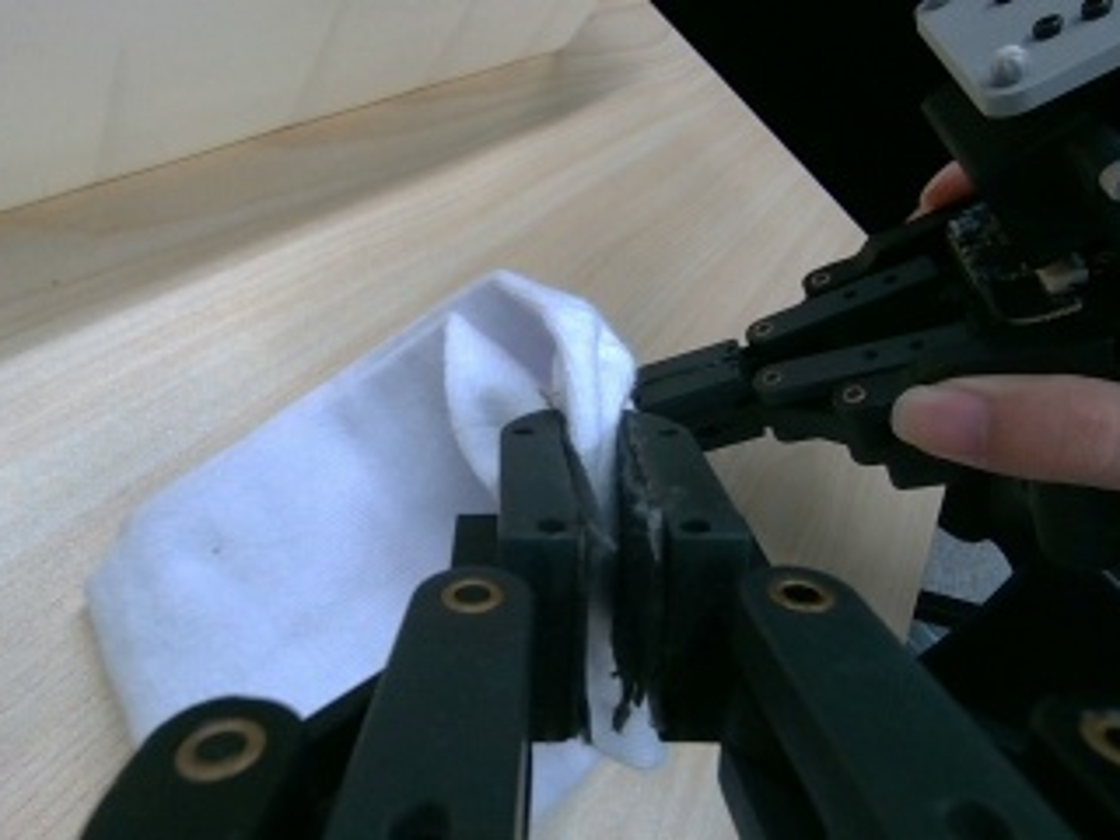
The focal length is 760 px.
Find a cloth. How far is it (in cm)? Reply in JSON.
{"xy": [264, 568], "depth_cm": 14.9}
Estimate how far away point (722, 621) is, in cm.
7.6
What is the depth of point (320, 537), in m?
0.159
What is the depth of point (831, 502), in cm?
28.0
